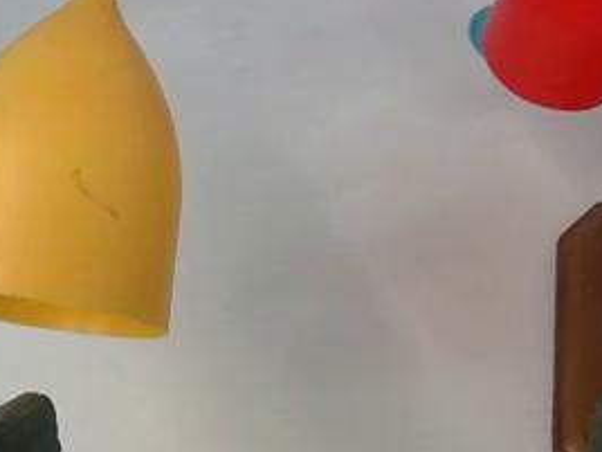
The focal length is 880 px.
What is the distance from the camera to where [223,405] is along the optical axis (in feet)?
1.51

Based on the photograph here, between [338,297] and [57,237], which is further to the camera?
[338,297]

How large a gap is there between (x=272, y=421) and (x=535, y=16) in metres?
0.24

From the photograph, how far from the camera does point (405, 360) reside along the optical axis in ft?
1.60

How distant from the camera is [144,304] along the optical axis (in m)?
0.27

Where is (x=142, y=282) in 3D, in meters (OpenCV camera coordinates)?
(-0.048, 0.017, 0.266)

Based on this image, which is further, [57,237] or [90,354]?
[90,354]

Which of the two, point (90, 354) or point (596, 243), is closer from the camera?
point (90, 354)

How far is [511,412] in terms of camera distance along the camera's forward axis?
47.6 cm

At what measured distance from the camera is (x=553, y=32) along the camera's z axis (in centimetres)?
43.8

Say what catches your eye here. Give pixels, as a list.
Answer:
- glass [57,163]

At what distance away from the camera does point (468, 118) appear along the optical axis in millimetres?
612

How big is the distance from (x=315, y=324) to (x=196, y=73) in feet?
0.68

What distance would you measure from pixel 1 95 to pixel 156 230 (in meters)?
0.06

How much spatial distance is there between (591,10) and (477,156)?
17.8 centimetres

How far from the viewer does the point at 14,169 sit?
25.7 centimetres

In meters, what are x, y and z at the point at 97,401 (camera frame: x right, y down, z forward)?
(-0.106, 0.092, 0.455)

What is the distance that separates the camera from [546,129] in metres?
0.61
